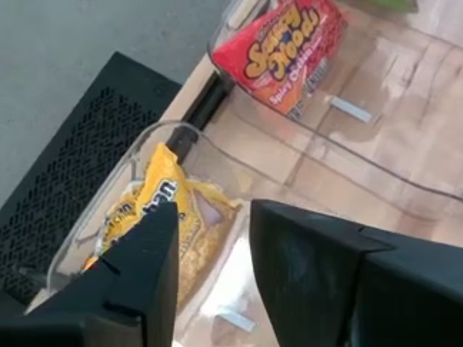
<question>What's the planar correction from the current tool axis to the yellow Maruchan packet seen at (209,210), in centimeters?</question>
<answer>right by 2.2, down by 13.4</answer>
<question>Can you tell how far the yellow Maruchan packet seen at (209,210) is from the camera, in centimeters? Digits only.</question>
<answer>39.5</answer>
